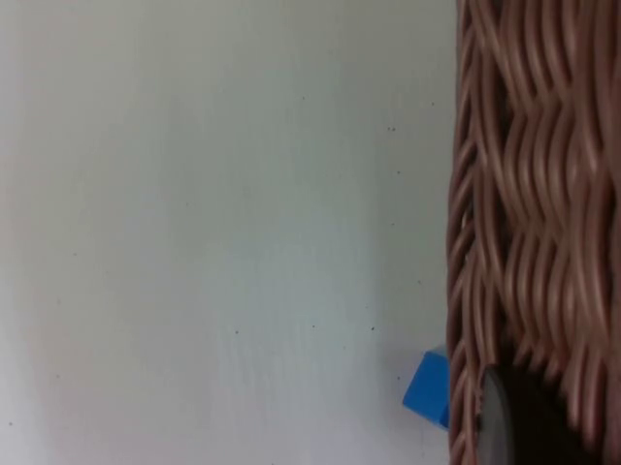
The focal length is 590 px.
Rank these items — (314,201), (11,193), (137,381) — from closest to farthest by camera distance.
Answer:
(11,193), (137,381), (314,201)

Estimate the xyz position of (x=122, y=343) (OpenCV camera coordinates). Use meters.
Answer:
(-0.071, 0.037, 0.221)

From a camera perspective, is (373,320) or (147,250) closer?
(147,250)

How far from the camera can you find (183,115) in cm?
22.7

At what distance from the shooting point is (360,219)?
26.6 cm

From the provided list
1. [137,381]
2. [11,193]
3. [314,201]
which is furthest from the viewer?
[314,201]

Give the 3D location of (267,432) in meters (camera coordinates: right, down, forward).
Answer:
(-0.020, 0.079, 0.250)

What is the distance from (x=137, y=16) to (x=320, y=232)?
0.109 meters

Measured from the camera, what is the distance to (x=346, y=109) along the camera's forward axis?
0.259 m

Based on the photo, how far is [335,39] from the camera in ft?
0.836

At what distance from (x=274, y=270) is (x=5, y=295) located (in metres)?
0.099

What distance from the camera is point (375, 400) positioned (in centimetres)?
27.5

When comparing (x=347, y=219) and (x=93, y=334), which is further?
(x=347, y=219)

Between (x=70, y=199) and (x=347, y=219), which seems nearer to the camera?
(x=70, y=199)

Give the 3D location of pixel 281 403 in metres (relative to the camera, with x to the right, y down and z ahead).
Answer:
(-0.014, 0.068, 0.253)

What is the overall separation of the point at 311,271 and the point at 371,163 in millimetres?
56

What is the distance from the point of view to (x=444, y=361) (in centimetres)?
27.9

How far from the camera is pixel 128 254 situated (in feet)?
0.724

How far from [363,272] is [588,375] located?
17.8 centimetres

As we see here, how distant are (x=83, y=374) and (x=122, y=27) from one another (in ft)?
0.412

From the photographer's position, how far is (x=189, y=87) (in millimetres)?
228

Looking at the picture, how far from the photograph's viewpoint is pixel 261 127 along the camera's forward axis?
9.52 inches
